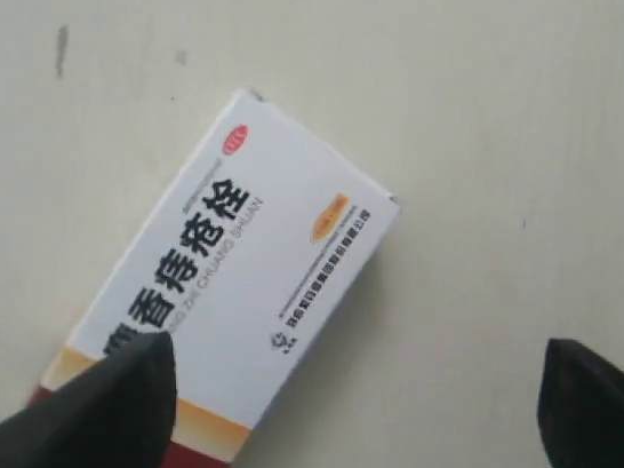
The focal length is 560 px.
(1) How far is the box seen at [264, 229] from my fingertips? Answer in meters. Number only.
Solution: 0.05
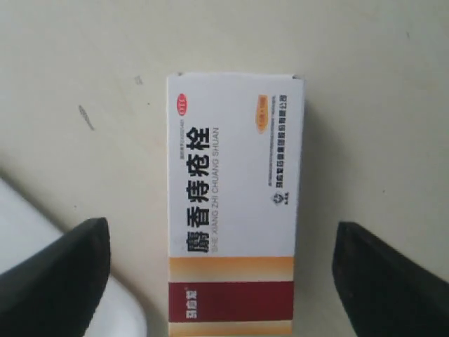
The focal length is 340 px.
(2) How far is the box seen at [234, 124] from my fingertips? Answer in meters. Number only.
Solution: 0.05
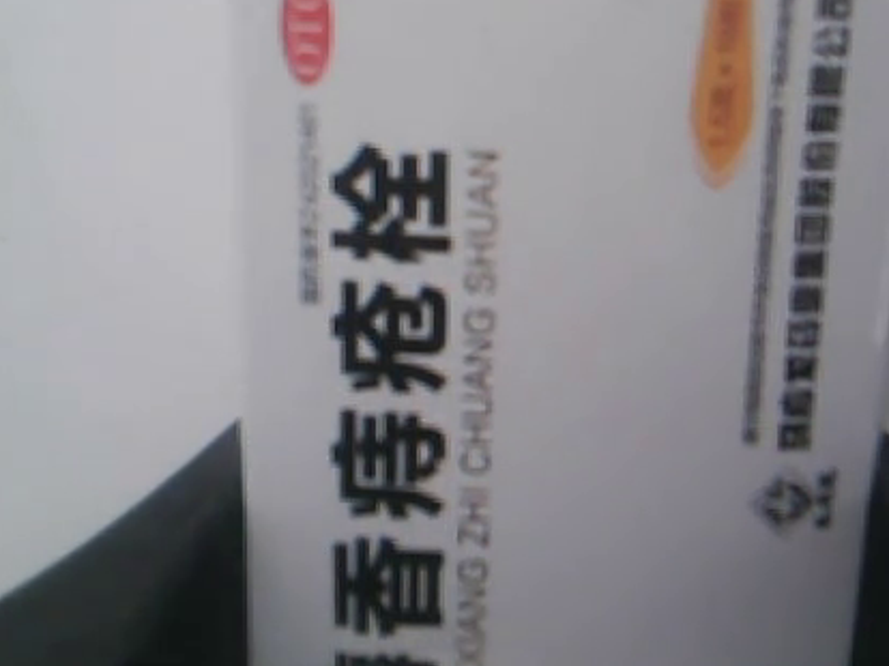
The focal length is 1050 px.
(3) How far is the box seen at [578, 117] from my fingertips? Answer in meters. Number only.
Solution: 0.06
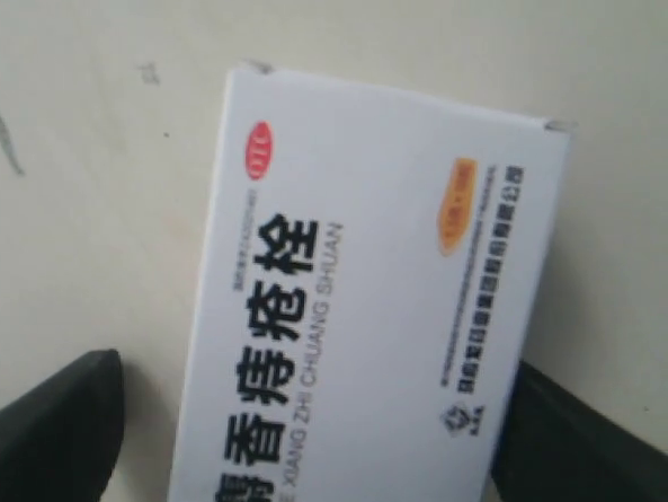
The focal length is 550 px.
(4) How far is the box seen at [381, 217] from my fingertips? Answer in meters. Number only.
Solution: 0.05
